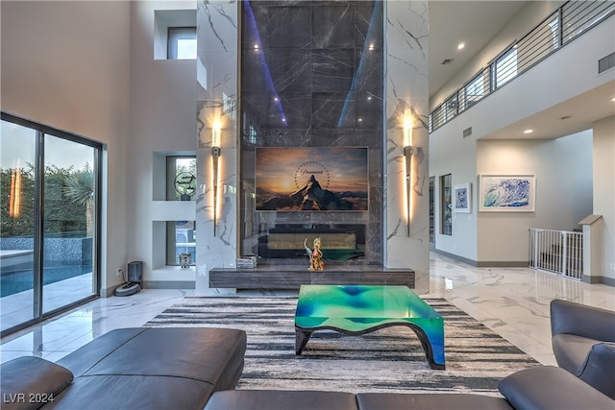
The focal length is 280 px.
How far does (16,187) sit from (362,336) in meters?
4.05

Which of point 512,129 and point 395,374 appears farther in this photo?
point 512,129

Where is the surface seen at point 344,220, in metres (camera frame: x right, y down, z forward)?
(0.61, 0.25, 4.63)

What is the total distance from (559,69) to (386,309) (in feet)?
16.0

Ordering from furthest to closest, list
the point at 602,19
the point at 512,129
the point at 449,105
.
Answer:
the point at 449,105 > the point at 512,129 > the point at 602,19

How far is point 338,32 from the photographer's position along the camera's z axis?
4.61 metres

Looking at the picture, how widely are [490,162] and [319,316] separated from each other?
6.24 meters

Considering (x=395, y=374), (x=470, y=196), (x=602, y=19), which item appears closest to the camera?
(x=395, y=374)

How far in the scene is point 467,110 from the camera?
23.1ft

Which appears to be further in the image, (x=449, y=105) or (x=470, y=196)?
(x=449, y=105)

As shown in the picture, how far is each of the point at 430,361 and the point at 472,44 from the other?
812cm

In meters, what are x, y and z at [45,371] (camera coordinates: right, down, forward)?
(-1.21, 0.77, 1.31)

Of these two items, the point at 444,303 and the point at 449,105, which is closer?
the point at 444,303

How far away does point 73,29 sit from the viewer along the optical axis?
3.63 m

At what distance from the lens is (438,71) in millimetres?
8727

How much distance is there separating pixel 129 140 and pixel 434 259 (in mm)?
7387

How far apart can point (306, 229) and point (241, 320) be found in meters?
1.80

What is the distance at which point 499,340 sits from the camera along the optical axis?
9.14 feet

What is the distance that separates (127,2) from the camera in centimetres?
468

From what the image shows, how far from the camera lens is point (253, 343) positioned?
272 cm

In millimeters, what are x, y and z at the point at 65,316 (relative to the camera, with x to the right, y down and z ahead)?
(-3029, 1397, 3537)

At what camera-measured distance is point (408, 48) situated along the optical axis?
14.5 feet

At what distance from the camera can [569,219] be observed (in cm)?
646
